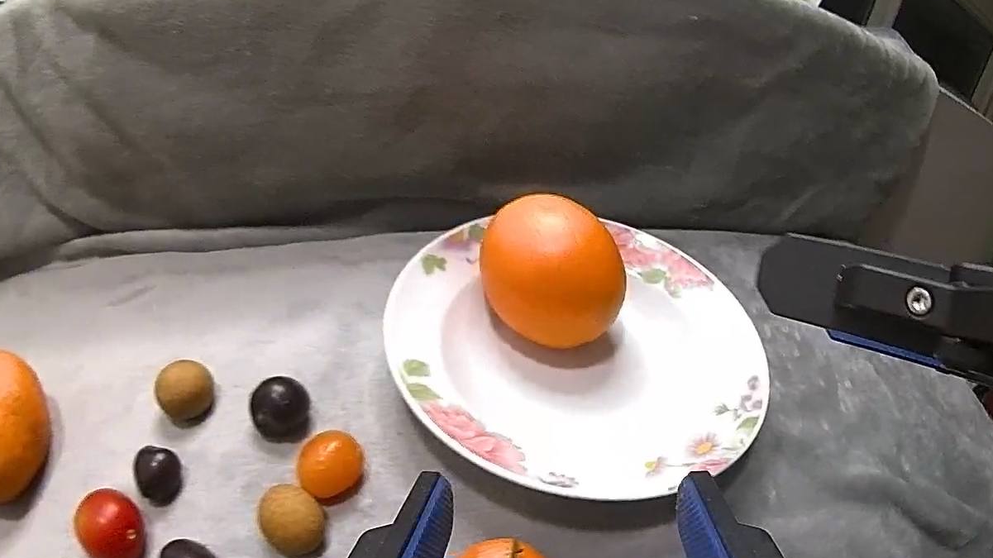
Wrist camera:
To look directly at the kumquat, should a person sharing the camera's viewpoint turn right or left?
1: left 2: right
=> 1
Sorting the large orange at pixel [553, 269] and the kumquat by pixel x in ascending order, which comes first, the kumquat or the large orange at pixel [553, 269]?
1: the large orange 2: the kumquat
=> 2
